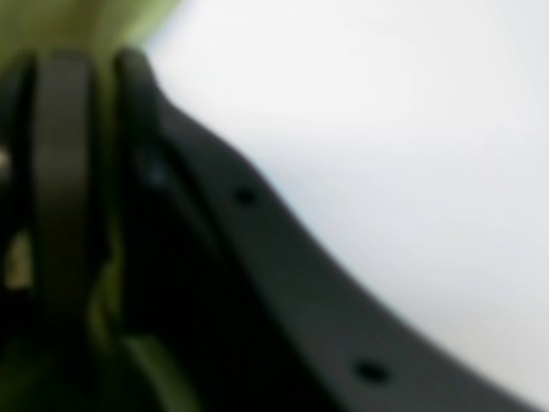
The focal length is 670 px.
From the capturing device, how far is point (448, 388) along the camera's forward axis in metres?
0.064

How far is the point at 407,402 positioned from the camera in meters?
0.061

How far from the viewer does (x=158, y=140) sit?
9.3cm

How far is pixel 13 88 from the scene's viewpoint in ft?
0.308

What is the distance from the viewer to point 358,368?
0.065 metres

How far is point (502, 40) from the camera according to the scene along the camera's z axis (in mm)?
135

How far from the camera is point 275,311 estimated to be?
6.9cm

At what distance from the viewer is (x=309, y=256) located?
78mm

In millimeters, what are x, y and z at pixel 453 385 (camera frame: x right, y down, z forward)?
(14, 15, 64)

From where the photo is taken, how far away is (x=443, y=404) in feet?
0.204

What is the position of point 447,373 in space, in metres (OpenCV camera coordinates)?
(0.014, 0.014, 0.066)
